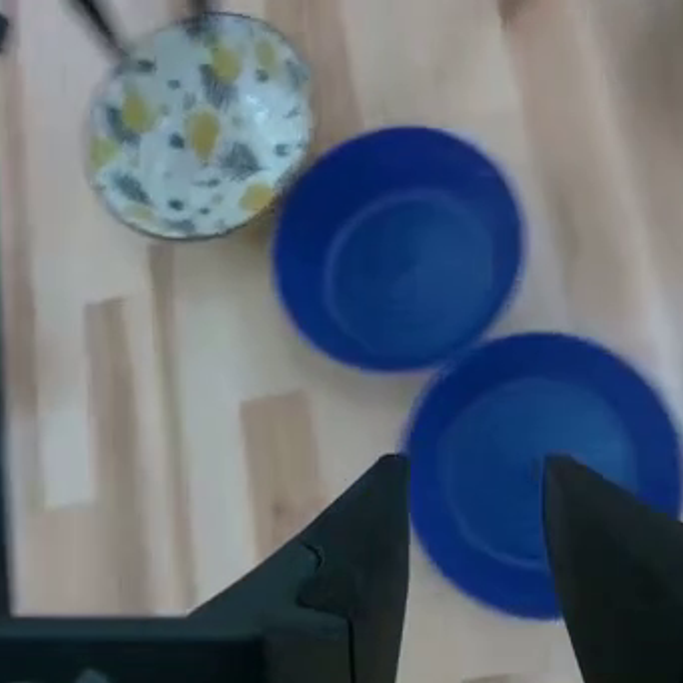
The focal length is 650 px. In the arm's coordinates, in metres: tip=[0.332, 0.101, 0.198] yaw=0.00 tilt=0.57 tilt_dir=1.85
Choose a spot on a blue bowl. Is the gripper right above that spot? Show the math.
Blue bowl: at (399, 229)
Going straight down, the gripper lands at: (511, 483)
Error right in the image: about -0.055 m
Error up in the image: about 0.132 m
Image right, in the arm's axes = (cos(yaw), sin(yaw)) = (cos(0.00), sin(0.00)) = (1.000, 0.000)
Image up, in the arm's axes = (-sin(yaw), cos(yaw)) = (0.000, 1.000)
Move = error right * image right + error up * image up = -0.055 * (1.000, 0.000) + 0.132 * (0.000, 1.000) = (-0.055, 0.132) m
Goal = tip + move = (0.332, 0.101) + (-0.055, 0.132) = (0.277, 0.233) m
Distance to move = sqrt((-0.055)^2 + 0.132^2) = 0.143 m
Lined up (within 0.02 m)? 0.143 >= 0.02, so no
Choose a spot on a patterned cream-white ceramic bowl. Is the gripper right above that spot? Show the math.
Patterned cream-white ceramic bowl: at (199, 111)
Going straight down, the gripper lands at: (511, 483)
Error right in the image: about -0.165 m
Error up in the image: about 0.201 m
Image right, in the arm's axes = (cos(yaw), sin(yaw)) = (cos(0.00), sin(0.00)) = (1.000, 0.000)
Image up, in the arm's axes = (-sin(yaw), cos(yaw)) = (0.000, 1.000)
Move = error right * image right + error up * image up = -0.165 * (1.000, 0.000) + 0.201 * (0.000, 1.000) = (-0.165, 0.201) m
Goal = tip + move = (0.332, 0.101) + (-0.165, 0.201) = (0.167, 0.302) m
Distance to move = sqrt((-0.165)^2 + 0.201^2) = 0.260 m
Lined up (within 0.02 m)? 0.260 >= 0.02, so no
